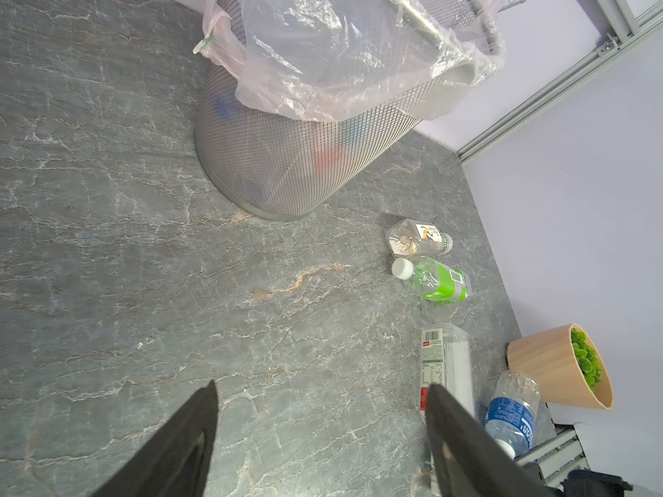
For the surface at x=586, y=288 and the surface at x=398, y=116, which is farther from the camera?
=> The surface at x=586, y=288
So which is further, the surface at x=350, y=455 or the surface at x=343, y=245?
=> The surface at x=343, y=245
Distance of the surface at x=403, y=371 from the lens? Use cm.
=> 43.7 cm
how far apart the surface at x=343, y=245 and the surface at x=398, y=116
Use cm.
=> 24.6 cm
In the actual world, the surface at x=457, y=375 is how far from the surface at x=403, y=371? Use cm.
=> 7.4 cm
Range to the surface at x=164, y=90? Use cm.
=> 37.0 cm
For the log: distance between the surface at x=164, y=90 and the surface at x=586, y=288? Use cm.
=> 91.9 cm
